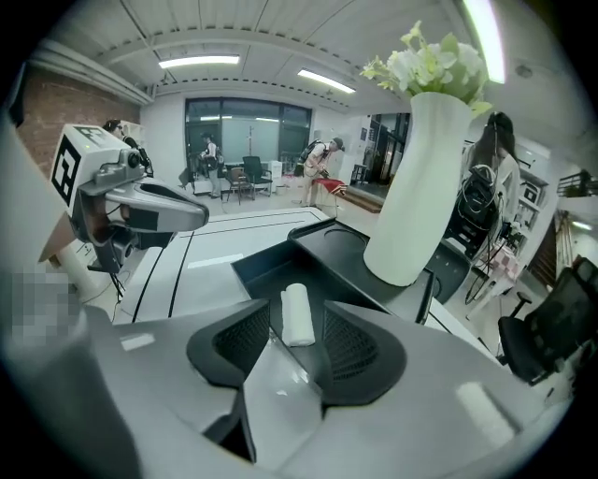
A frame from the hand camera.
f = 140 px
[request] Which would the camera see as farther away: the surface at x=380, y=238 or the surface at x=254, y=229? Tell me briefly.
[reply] the surface at x=254, y=229
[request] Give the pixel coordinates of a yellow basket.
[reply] I don't see a yellow basket.
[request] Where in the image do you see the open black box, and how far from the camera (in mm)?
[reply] x=266, y=266, 255 millimetres
